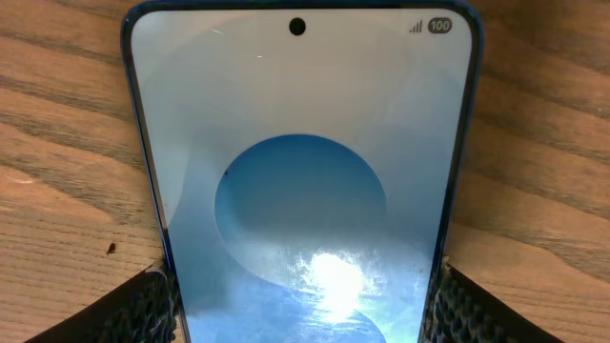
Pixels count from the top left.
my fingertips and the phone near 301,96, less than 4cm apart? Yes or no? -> No
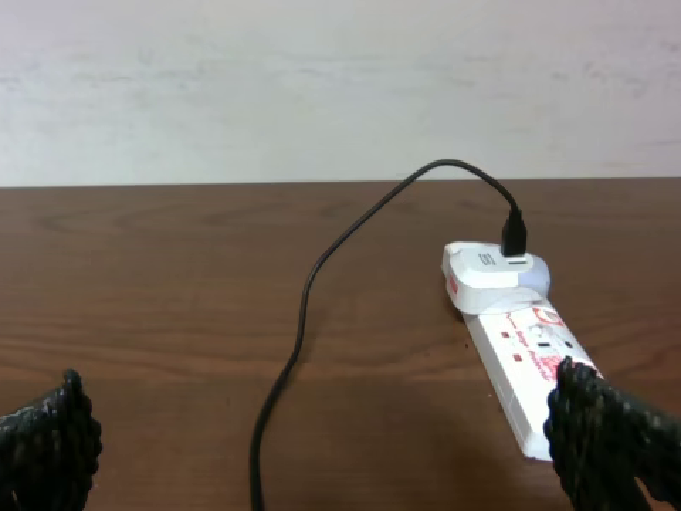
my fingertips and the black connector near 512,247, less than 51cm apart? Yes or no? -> Yes
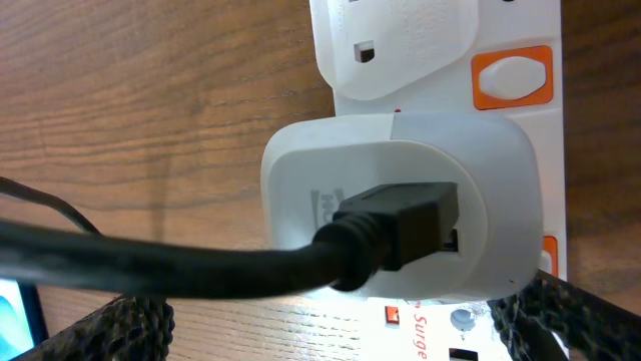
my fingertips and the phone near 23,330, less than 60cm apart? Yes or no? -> Yes
